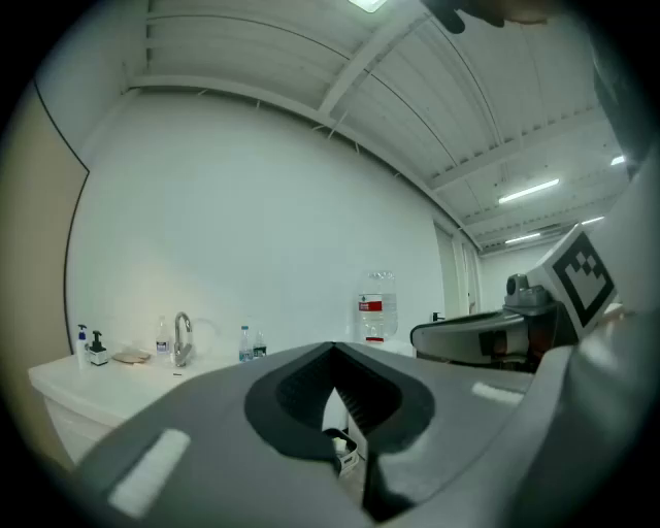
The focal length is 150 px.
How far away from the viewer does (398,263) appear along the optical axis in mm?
1582

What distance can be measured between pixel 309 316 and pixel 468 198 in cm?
394.4

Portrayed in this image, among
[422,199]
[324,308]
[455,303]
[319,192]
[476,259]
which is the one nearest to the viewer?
[324,308]

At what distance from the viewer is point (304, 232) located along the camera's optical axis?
1.051 m

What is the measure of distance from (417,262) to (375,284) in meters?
1.169

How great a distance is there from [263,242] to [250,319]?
1.460 feet

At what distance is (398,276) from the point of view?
153.2cm

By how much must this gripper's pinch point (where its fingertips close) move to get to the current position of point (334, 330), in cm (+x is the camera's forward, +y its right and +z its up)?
(90.6, 0.8, -39.6)

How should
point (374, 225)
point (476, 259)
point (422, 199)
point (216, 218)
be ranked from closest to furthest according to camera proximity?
point (216, 218)
point (374, 225)
point (422, 199)
point (476, 259)

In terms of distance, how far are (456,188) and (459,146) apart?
104.0cm

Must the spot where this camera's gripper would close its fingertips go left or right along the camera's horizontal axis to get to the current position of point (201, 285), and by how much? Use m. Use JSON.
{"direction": "left", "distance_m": 0.676}

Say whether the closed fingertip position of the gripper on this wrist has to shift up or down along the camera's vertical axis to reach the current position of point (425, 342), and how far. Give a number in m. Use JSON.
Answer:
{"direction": "down", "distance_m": 0.023}

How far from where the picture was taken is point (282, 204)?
39.31 inches

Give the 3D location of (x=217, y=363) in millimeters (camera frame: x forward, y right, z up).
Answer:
(583, -564, -484)

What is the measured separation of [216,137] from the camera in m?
0.794

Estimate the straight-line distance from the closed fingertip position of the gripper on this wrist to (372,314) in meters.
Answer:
0.866

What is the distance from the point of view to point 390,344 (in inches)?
34.15

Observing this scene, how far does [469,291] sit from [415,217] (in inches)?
129.41

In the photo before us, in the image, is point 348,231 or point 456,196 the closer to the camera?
point 348,231

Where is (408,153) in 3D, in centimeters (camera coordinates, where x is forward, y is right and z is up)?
(176.4, 106.5, 156.0)

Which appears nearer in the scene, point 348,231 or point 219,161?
point 219,161

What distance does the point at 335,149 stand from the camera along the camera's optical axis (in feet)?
4.752

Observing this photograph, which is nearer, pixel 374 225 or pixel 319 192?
pixel 319 192

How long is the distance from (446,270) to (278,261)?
341.3 cm

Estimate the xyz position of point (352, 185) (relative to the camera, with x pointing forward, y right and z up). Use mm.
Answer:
(1444, 198, 797)

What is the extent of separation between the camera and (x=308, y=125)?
132.4 centimetres

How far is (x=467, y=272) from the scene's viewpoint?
3475mm
